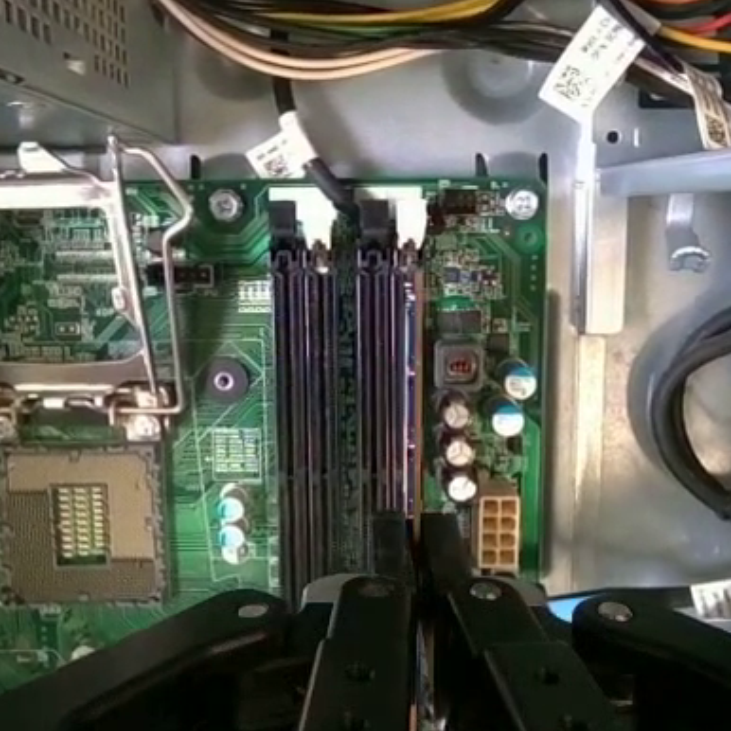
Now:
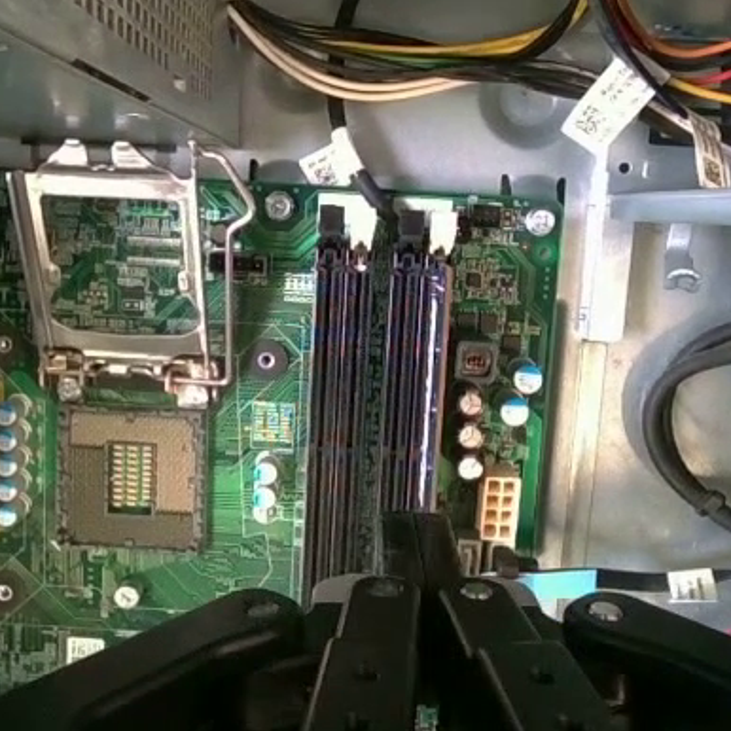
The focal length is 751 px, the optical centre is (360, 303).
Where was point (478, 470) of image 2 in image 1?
[471, 489]
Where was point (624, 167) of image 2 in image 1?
[612, 136]
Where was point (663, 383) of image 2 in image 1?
[672, 375]
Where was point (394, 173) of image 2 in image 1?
[354, 160]
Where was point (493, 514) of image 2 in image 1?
[491, 537]
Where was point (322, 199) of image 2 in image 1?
[273, 195]
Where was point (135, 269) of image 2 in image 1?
[67, 289]
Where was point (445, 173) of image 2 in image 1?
[412, 156]
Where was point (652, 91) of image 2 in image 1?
[641, 43]
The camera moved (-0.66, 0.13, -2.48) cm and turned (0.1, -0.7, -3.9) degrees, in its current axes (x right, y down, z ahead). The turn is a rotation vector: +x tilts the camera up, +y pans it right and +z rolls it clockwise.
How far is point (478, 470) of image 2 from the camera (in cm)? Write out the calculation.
Match in image 1: (471, 489)
Lens distortion: small
With the camera's turn undone = (471, 489) rotated by (-0.1, 0.7, 3.9) degrees = (467, 498)
Parallax in y = 498 - 470 = 28 px
Pixels from centre = 498 - 303 = 195 px
Depth = (focal length * move down - pixels from centre * move ahead) / parallax = (751 * 0.13 - 195 * (-2.48)) / 28 = (97.63 - (-483.6)) / 28 = 581.23 / 28 = 20.8 cm
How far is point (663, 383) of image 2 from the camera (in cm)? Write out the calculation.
Match in image 1: (672, 375)
Lens distortion: small
With the camera's turn undone = (672, 375) rotated by (-0.1, 0.7, 3.9) degrees = (677, 398)
Parallax in y = 398 - 383 = 15 px
Pixels from centre = 398 - 303 = 95 px
Depth = (focal length * move down - pixels from centre * move ahead) / parallax = (751 * 0.13 - 95 * (-2.48)) / 15 = (97.63 - (-235.6)) / 15 = 333.23 / 15 = 22.2 cm
